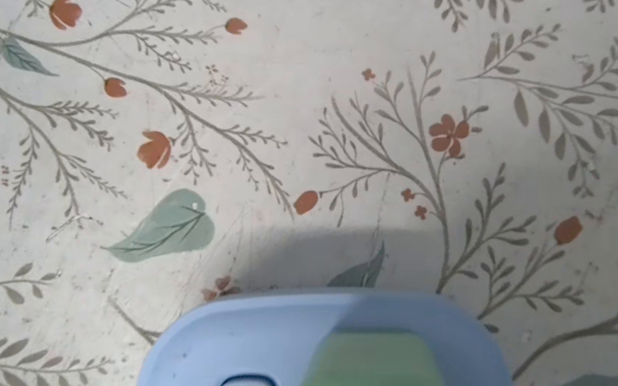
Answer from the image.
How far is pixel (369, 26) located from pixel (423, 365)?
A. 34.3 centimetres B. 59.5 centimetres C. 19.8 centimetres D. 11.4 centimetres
D.
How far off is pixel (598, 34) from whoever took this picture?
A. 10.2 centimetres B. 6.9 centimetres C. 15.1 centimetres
C.
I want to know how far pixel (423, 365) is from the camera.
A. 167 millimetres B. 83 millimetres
B.
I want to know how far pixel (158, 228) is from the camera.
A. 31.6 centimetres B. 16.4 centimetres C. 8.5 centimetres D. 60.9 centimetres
B.
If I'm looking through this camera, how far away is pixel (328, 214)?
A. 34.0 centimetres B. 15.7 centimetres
B.
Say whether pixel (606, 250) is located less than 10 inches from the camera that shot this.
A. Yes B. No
A.
